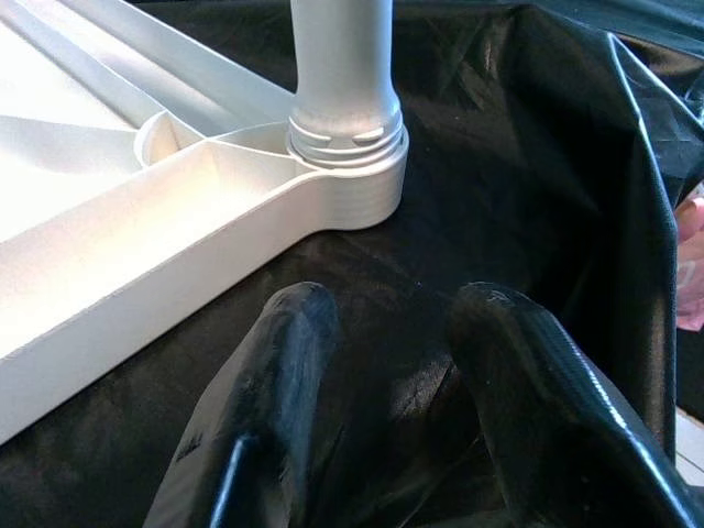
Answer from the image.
**Question:** Hey, which is nearer the camera, the spot at pixel (x=385, y=123) or the spot at pixel (x=150, y=277)?
**Answer:** The spot at pixel (x=150, y=277)

**Question:** Range to the spot at pixel (x=309, y=154) in centimetres?
**Answer:** 16.9 centimeters

**Question:** Depth estimate for the spot at pixel (x=331, y=273), please. [centimetres]
**Answer:** 17.2 centimeters

**Question:** Estimate depth: the spot at pixel (x=198, y=260). [centimetres]
**Answer:** 14.8 centimeters

**Question:** Compare the spot at pixel (x=154, y=388) with the spot at pixel (x=375, y=278): which one is closer to the camera?
**Answer:** The spot at pixel (x=154, y=388)

**Question:** What's the spatial distance between the spot at pixel (x=154, y=388) and the spot at pixel (x=150, y=277) in centimetres?
**Answer:** 3.7 centimeters

